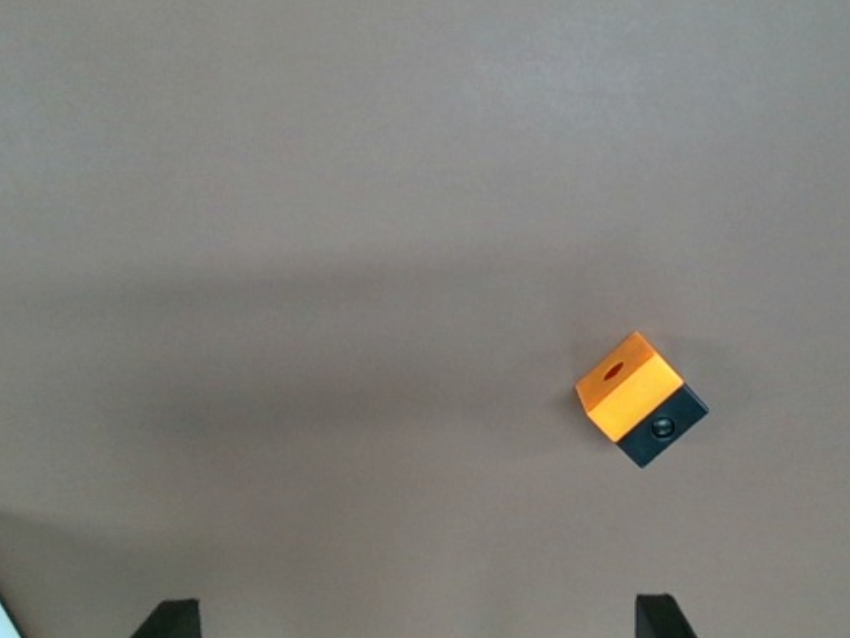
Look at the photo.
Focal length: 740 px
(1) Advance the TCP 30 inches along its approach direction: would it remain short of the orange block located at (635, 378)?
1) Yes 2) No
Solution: 2) No
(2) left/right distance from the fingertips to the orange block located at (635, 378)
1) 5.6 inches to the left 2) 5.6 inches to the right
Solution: 2) 5.6 inches to the right
